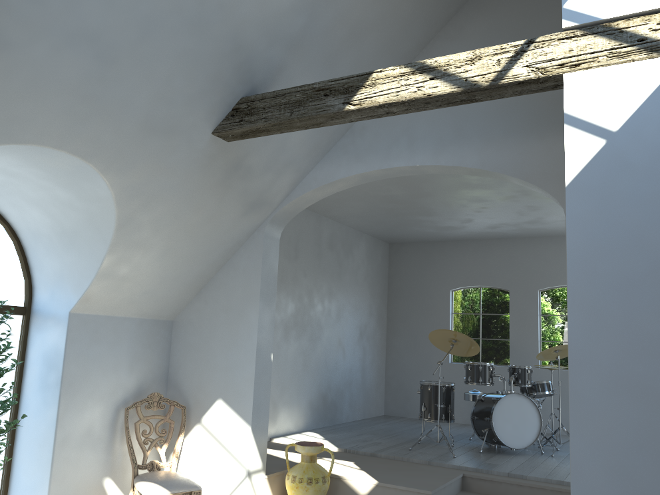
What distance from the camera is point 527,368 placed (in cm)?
715

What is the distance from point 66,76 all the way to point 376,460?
478 centimetres

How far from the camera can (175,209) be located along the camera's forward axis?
4575 millimetres

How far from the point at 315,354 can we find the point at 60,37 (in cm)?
578

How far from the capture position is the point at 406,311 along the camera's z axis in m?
10.1

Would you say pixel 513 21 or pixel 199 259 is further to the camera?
pixel 199 259

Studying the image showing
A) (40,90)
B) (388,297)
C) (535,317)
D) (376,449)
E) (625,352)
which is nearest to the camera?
(625,352)

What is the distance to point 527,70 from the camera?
3.14 metres

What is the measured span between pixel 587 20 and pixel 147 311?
418cm

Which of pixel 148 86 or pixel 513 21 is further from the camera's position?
pixel 513 21

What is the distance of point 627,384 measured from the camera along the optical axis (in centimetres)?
267

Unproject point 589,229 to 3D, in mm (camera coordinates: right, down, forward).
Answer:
(1250, -88, 2854)

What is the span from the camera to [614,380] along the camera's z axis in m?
2.70

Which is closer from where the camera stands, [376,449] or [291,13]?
[291,13]

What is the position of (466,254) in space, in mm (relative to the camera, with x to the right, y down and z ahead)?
(2252, 115, 9734)

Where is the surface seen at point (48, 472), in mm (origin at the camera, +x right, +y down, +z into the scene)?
(-2176, 1738, 4556)

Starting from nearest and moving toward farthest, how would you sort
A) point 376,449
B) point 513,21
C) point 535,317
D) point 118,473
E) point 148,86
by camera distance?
point 148,86 → point 513,21 → point 118,473 → point 376,449 → point 535,317

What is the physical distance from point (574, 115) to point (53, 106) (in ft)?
9.24

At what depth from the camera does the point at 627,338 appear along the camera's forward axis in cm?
270

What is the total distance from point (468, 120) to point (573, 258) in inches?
79.8

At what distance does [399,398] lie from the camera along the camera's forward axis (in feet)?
32.5

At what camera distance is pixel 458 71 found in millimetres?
3339

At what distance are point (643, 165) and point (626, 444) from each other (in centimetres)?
128
